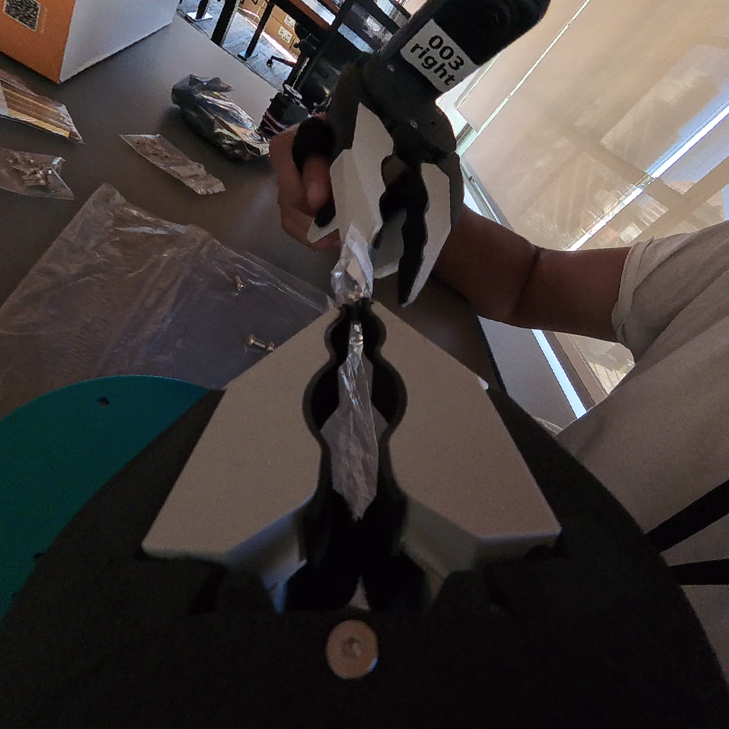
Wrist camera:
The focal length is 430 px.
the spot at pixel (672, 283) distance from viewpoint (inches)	14.6
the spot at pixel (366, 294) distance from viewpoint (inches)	5.8
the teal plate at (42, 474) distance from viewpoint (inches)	5.3
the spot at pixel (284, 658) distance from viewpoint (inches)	2.0
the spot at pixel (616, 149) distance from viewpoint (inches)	96.0
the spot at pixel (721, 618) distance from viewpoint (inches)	10.9
